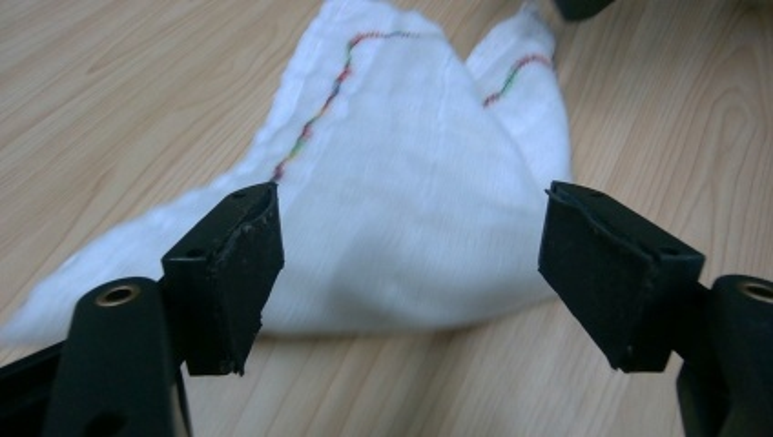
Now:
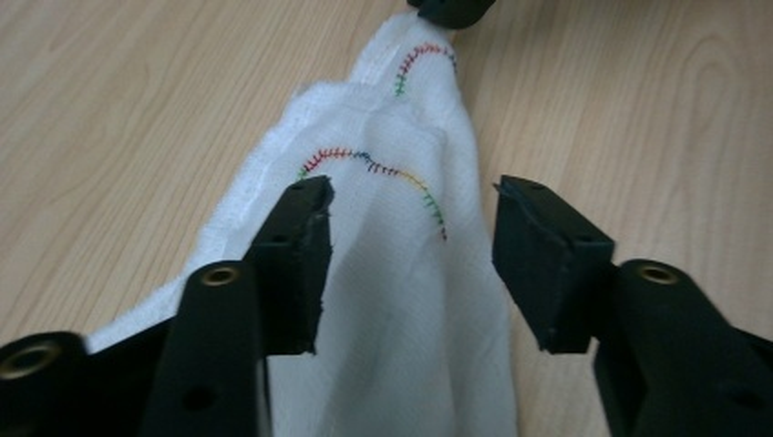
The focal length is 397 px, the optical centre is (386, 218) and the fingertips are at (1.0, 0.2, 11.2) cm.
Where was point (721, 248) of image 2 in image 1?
[738, 234]
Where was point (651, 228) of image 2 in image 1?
[683, 215]
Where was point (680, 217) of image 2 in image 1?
[707, 209]
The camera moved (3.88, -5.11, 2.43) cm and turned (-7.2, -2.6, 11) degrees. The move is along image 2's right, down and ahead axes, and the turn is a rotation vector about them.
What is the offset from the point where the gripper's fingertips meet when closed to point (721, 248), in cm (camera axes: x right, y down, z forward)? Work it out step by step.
In image 1: (738, 234)
Lens distortion: small
Without the rotation = (738, 234) rotated by (7.2, 2.6, -11) degrees = (768, 111)
Disparity in y = 111 - 248 = -137 px
Pixels from centre = 111 - 218 = -107 px
Depth = (focal length * move down - pixels from centre * move ahead) / disparity = (397 * (-5.11) - (-107) * 2.43) / (-137) = (-2028.67 - (-260.01)) / (-137) = -1768.66 / (-137) = 12.9 cm
Right of the camera = (x - centre x) * depth / focal length = (721 - 386) * 12.9 / 397 = 10.9 cm
Down from the camera = (y - centre y) * depth / focal length = (248 - 218) * 12.9 / 397 = 1.0 cm
Offset = (right, down, depth) - fingertips = (10.9, 1.0, 12.9) - (1.0, 0.2, 11.2) = (9.9, 0.8, 1.7) cm
Between the fingers? no
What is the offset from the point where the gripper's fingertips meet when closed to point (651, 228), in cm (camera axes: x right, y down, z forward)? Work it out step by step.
In image 1: (683, 215)
Lens distortion: small
Without the rotation = (683, 215) rotated by (7.2, 2.6, -11) degrees = (707, 102)
Disparity in y = 102 - 228 = -126 px
Pixels from centre = 102 - 218 = -116 px
Depth = (focal length * move down - pixels from centre * move ahead) / disparity = (397 * (-5.11) - (-116) * 2.43) / (-126) = (-2028.67 - (-281.88)) / (-126) = -1746.79 / (-126) = 13.9 cm
Right of the camera = (x - centre x) * depth / focal length = (651 - 386) * 13.9 / 397 = 9.3 cm
Down from the camera = (y - centre y) * depth / focal length = (228 - 218) * 13.9 / 397 = 0.4 cm
Offset = (right, down, depth) - fingertips = (9.3, 0.4, 13.9) - (1.0, 0.2, 11.2) = (8.3, 0.2, 2.7) cm
Between the fingers? no
